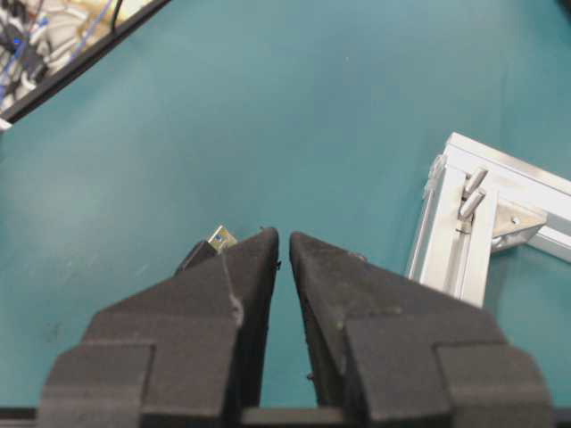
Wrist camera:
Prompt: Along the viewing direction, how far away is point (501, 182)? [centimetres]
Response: 30.0 centimetres

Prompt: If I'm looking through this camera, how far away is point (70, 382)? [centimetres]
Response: 6.9 centimetres

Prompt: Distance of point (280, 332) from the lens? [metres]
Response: 0.255 metres

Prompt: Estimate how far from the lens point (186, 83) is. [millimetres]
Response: 350 millimetres

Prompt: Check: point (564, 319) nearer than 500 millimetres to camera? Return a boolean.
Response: True

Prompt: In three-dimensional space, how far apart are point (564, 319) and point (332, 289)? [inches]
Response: 9.5 inches

